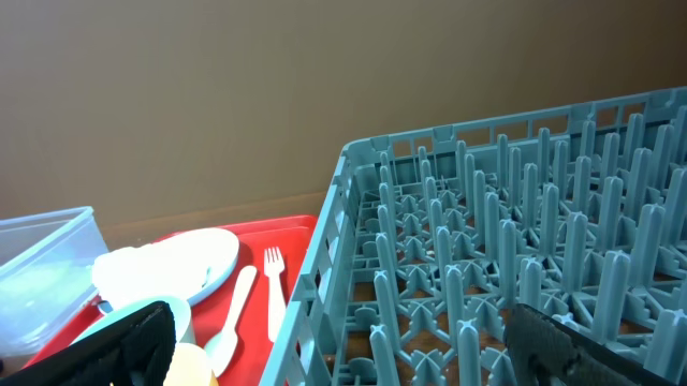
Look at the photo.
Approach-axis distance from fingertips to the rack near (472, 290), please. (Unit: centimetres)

19.2 centimetres from the fingertips.

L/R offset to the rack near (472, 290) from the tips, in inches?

That's 4.9 inches to the right.

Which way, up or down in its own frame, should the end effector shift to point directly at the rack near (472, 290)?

Go down.

